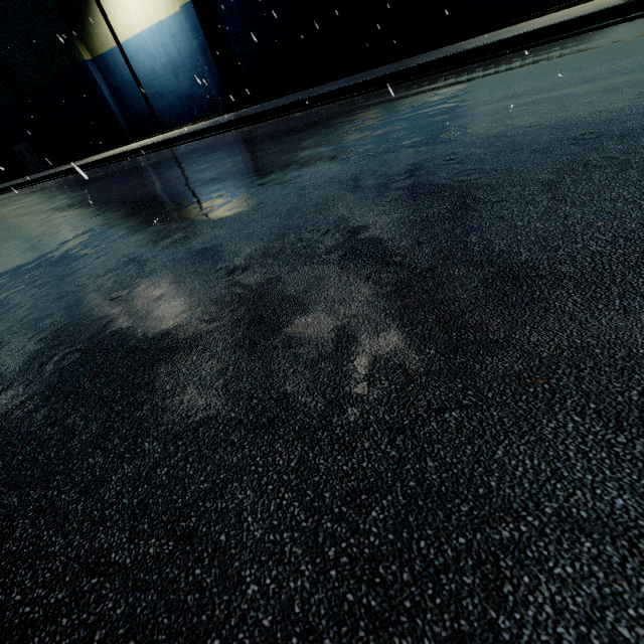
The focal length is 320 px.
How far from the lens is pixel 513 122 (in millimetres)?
2990

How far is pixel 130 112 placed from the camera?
2334cm

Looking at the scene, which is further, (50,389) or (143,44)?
(143,44)

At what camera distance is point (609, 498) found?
68 centimetres

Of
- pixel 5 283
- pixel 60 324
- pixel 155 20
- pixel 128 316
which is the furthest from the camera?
pixel 155 20

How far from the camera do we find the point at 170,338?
1627 mm

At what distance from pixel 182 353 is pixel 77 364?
64 centimetres

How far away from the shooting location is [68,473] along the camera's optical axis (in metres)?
1.12

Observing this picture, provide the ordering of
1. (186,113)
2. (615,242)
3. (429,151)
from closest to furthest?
(615,242) < (429,151) < (186,113)

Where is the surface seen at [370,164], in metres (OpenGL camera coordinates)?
(0.48, 1.54, -3.15)

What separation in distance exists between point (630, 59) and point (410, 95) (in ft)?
11.3

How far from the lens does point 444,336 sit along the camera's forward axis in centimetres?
115

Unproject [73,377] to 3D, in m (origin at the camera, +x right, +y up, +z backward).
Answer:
(-1.22, -0.27, -1.58)

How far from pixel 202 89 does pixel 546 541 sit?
25.9 meters

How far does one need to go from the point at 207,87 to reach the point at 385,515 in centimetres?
2548

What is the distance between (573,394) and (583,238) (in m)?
0.87

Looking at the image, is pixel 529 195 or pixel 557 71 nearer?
pixel 529 195

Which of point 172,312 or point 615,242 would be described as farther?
point 172,312

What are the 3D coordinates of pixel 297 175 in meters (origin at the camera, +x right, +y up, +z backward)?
(-0.27, 1.63, -3.59)

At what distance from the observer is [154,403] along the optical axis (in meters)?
1.28

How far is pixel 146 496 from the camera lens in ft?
3.17

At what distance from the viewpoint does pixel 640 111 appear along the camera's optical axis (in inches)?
92.8

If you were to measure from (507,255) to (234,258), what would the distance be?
1636 millimetres
